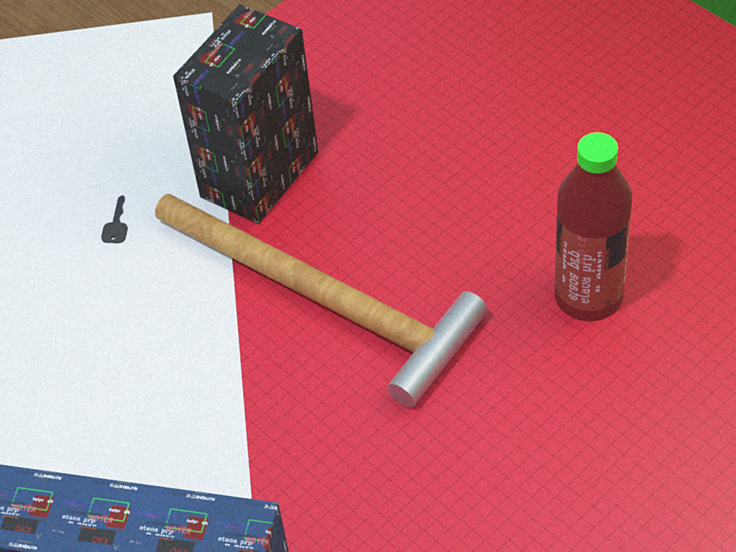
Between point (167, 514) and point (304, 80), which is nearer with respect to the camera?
point (167, 514)

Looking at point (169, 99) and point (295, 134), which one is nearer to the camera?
point (295, 134)

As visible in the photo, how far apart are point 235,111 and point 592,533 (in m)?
0.45

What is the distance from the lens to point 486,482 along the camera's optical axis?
132.4 cm

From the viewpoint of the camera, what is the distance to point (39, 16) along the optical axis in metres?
2.58

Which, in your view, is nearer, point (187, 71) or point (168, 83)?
point (187, 71)

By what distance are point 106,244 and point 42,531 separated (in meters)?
0.41

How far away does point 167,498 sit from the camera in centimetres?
115.0

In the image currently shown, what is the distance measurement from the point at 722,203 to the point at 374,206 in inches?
12.06

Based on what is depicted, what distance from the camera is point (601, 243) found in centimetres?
133.1

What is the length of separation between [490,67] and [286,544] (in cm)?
59.3

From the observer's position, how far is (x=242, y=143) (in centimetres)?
141.6

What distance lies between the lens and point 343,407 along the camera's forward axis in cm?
137.6

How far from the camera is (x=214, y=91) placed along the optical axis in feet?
4.54

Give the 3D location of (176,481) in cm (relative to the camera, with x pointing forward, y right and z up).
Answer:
(134.2, -15.2, -16.4)

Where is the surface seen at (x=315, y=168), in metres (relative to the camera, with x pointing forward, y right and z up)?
(1.538, -0.048, 0.098)

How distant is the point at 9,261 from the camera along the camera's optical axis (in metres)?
1.49
